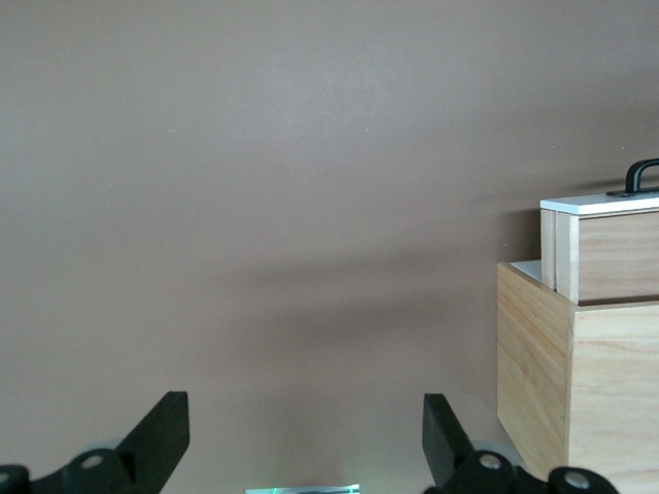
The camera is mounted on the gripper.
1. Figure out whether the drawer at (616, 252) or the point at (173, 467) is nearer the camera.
the point at (173, 467)
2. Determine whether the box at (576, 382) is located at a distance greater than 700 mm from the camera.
no
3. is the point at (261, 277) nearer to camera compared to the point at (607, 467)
no
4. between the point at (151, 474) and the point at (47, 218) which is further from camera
the point at (47, 218)
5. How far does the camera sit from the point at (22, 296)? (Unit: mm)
~599 mm
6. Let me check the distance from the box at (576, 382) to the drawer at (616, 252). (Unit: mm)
~160 mm
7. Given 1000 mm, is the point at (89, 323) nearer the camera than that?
yes
